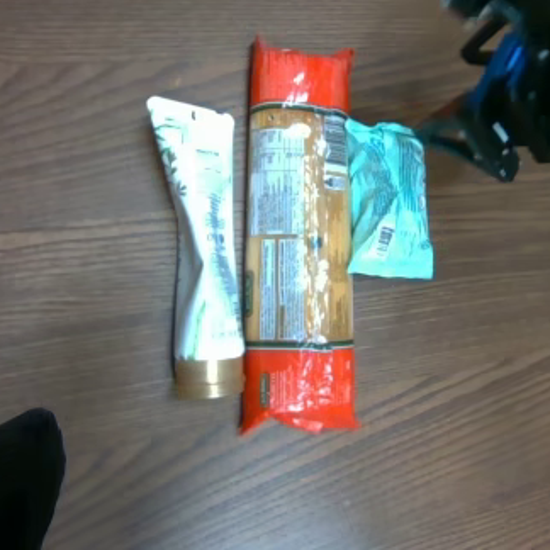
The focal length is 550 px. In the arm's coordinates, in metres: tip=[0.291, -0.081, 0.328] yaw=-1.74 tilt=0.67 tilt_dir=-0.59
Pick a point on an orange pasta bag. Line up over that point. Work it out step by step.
Orange pasta bag: at (297, 280)
Going straight down, the gripper lands at: (204, 357)
Offset right in the image: about 0.065 m
Offset up in the image: about 0.055 m
Image right, in the arm's axes = (cos(yaw), sin(yaw)) = (cos(-1.74), sin(-1.74)) = (-0.168, -0.986)
Image up, in the arm's axes = (-sin(yaw), cos(yaw)) = (0.986, -0.168)
Move = offset right * image right + offset up * image up = 0.065 * (-0.168, -0.986) + 0.055 * (0.986, -0.168) = (0.043, -0.073) m
Goal = tip + move = (0.291, -0.081) + (0.043, -0.073) = (0.334, -0.154) m
Distance to move = sqrt(0.043^2 + (-0.073)^2) = 0.085 m
Already lined up (within 0.02 m)? 0.085 >= 0.02, so no
